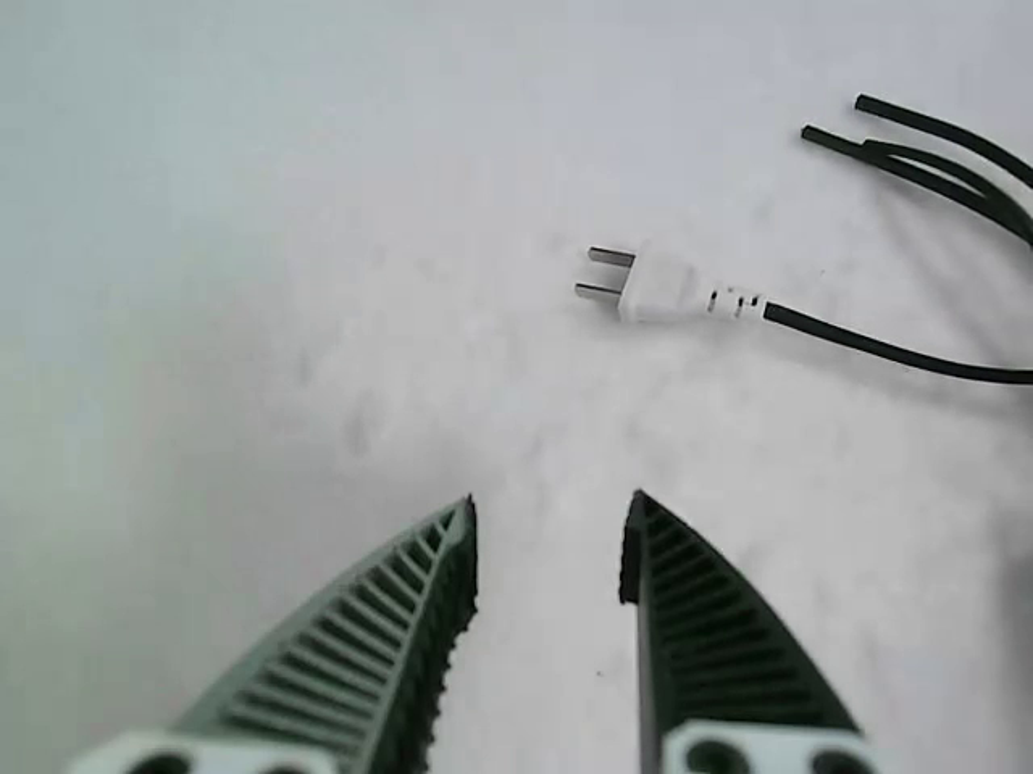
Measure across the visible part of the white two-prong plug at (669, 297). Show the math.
Physical span ≈ 1.6 cm
Edges: (668, 321), (673, 259)
Span in pixels = √((673 - 668)² + (321 - 259)²) = 62 px
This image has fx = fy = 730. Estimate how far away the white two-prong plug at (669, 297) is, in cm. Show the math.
Depth = focal length × physical span / span in pixels = 730 × 1.6 / 62 = 18.8 cm
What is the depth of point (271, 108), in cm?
22.3
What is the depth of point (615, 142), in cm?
20.8
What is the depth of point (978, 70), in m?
0.204
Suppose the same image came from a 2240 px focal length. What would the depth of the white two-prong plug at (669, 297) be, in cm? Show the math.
Depth = focal length × physical span / span in pixels = 2240 × 1.6 / 62 = 57.8 cm
